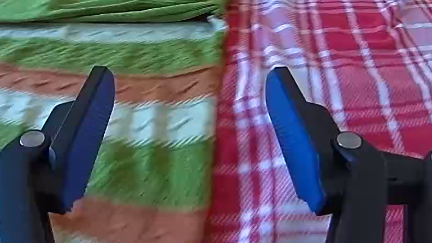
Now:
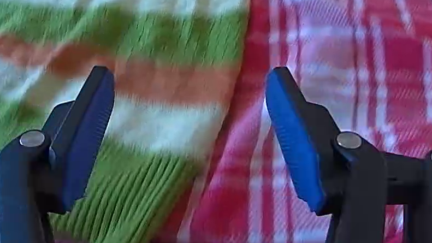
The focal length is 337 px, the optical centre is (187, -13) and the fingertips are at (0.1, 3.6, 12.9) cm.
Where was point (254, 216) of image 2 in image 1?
out of view
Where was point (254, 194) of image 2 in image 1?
out of view
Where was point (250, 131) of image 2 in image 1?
out of view
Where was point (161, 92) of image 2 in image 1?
[123, 234]
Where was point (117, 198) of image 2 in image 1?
out of view
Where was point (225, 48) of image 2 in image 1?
[189, 186]
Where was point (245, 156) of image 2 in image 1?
out of view
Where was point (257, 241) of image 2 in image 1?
out of view
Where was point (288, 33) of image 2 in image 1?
[260, 164]
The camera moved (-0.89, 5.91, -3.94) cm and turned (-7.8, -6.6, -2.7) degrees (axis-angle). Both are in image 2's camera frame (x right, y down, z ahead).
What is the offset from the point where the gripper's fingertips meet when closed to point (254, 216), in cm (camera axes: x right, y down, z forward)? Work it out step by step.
In image 1: out of view, so can't triangulate
Depth: about 15.6 cm
Right of the camera: about 3.8 cm
Down from the camera: about 13.0 cm
From the fingertips = (right, down, depth) - fingertips = (3.8, 13.0, 15.6) - (0.1, 3.6, 12.9) = (3.7, 9.4, 2.7) cm
Between the fingers? no
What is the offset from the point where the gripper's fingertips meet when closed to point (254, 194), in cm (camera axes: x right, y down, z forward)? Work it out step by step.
In image 1: out of view, so can't triangulate
Depth: about 16.7 cm
Right of the camera: about 3.9 cm
Down from the camera: about 12.0 cm
From the fingertips = (right, down, depth) - fingertips = (3.9, 12.0, 16.7) - (0.1, 3.6, 12.9) = (3.8, 8.4, 3.8) cm
Between the fingers? no
